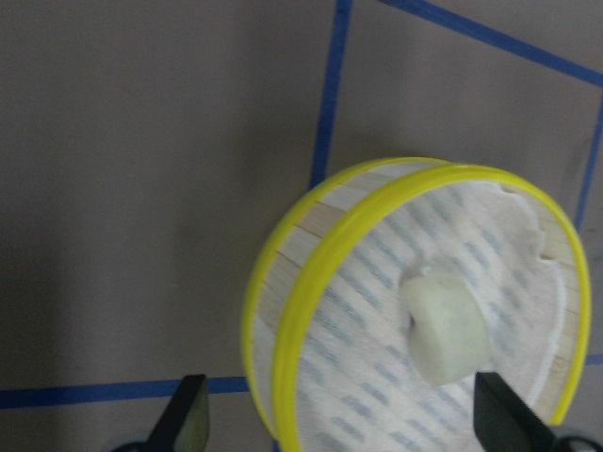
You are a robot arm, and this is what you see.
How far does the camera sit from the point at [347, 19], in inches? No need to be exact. Maybe 10 in.
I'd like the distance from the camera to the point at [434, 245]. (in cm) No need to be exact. Looks like 27 cm.
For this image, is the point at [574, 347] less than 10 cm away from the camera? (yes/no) no
